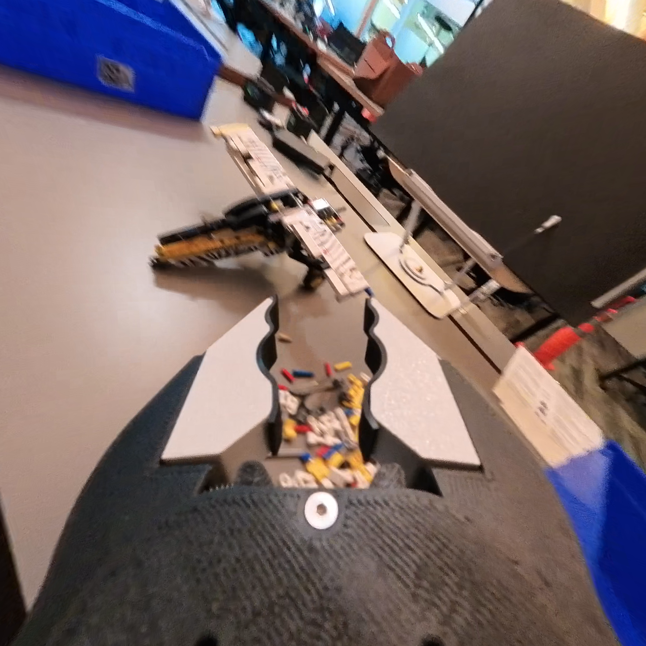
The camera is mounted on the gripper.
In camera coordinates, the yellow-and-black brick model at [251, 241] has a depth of 28.2 cm.
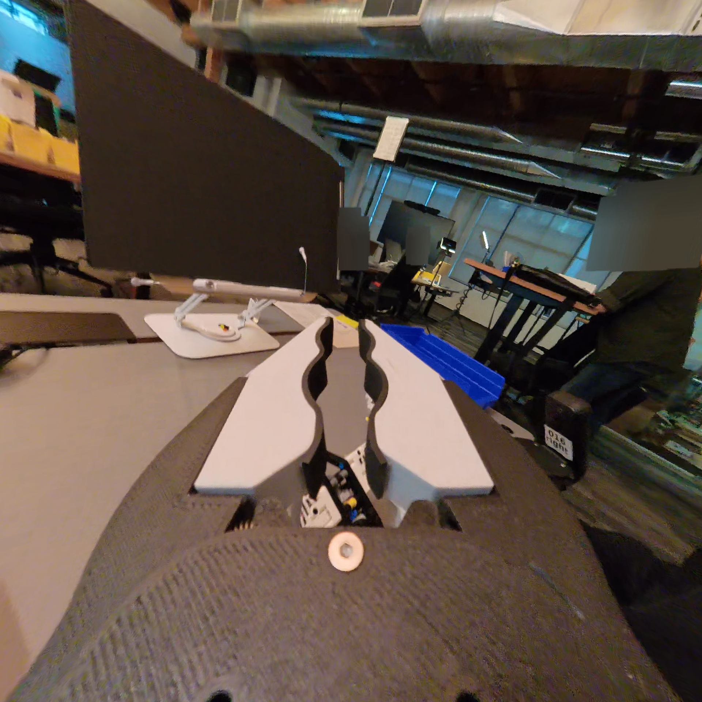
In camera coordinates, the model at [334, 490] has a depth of 26.1 cm.
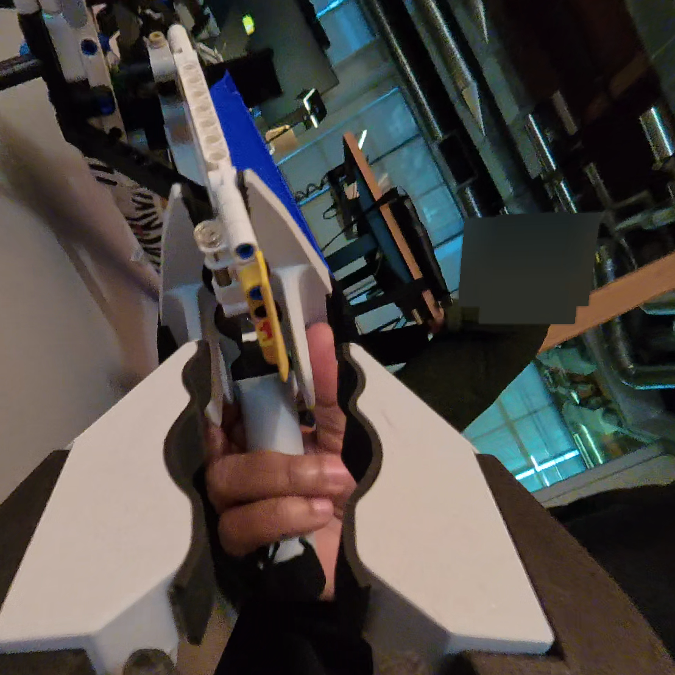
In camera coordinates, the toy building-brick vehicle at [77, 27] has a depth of 15.9 cm.
